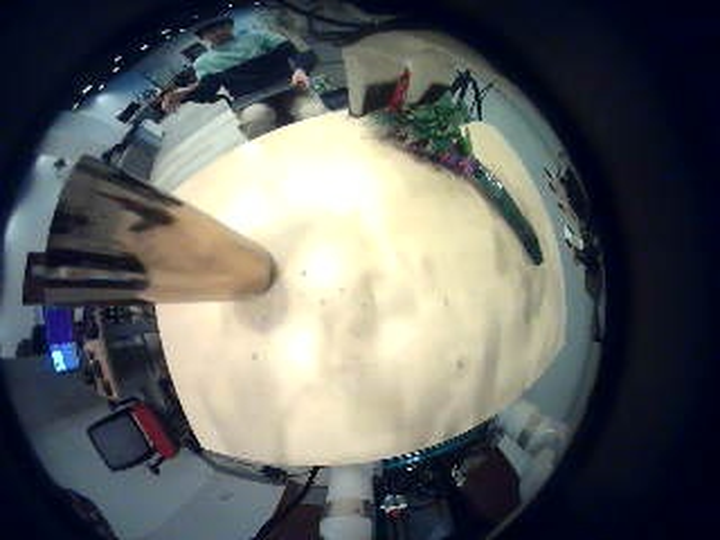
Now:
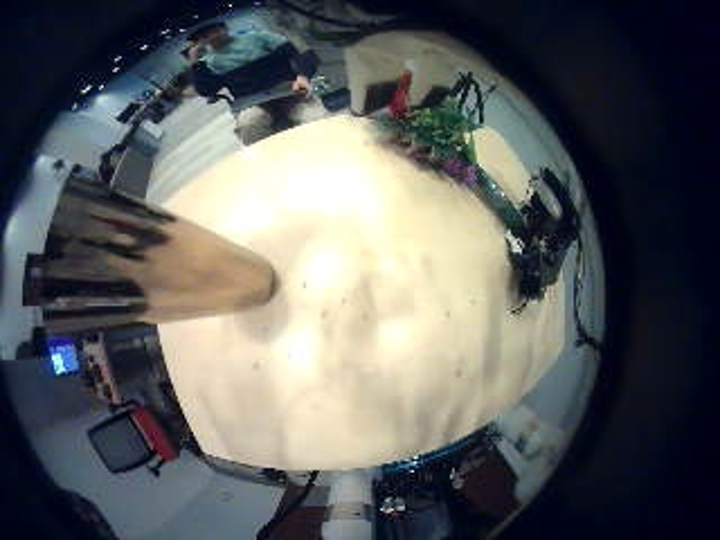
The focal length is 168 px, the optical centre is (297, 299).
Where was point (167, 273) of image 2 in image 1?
[169, 253]
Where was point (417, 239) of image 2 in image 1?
[415, 230]
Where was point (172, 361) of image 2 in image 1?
[171, 354]
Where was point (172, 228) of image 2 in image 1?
[174, 210]
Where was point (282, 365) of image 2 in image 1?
[281, 356]
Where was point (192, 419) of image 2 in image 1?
[191, 414]
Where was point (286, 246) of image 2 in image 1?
[286, 237]
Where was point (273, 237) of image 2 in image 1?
[273, 228]
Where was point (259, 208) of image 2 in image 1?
[260, 201]
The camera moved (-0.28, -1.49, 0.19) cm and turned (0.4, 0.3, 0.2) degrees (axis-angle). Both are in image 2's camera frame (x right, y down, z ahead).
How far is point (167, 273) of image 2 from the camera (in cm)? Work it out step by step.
Match in image 1: (169, 253)
Lens distortion: too large to triangulate
Depth ≈ 9.7 cm
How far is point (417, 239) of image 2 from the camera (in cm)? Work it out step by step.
Match in image 1: (415, 230)
Lens distortion: too large to triangulate
Depth ≈ 22.5 cm
